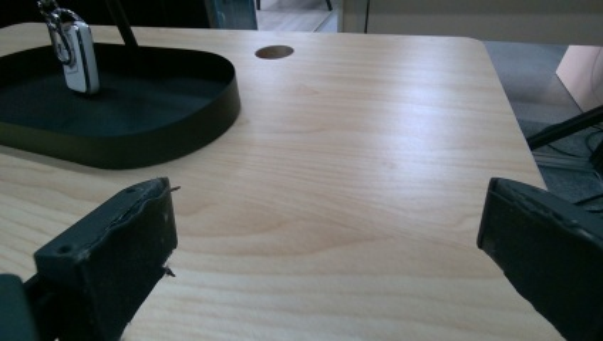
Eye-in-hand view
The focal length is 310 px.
Between the point at column 187, row 205 and the point at column 525, row 80, the one that comes first in depth is the point at column 187, row 205.
The point at column 572, row 31 is farther from the camera than the point at column 181, row 267 by 37 inches.
The Euclidean distance from the point at column 187, row 205 to the point at column 161, row 17 measures 57 inches.
The point at column 161, row 17 lies at roughly 53 inches from the camera.
From the camera's viewpoint, the closer of the point at column 81, row 103 and the point at column 194, row 294 is the point at column 194, row 294.
The point at column 525, row 80 and the point at column 572, row 31 sit about 23 inches from each other.
